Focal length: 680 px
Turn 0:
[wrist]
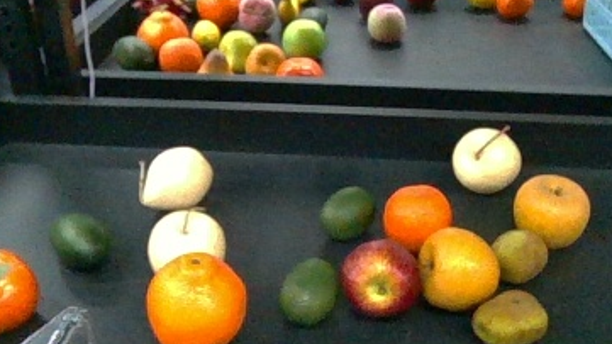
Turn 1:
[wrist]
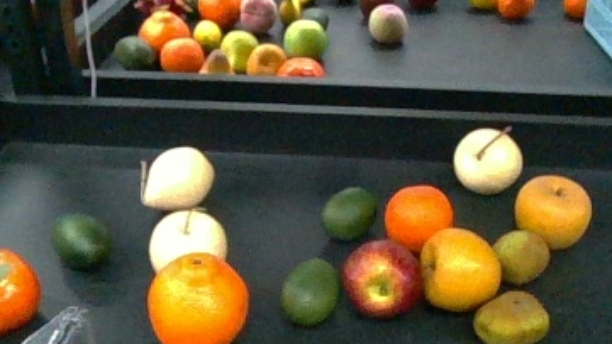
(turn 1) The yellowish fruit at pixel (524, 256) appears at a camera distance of 750 mm.
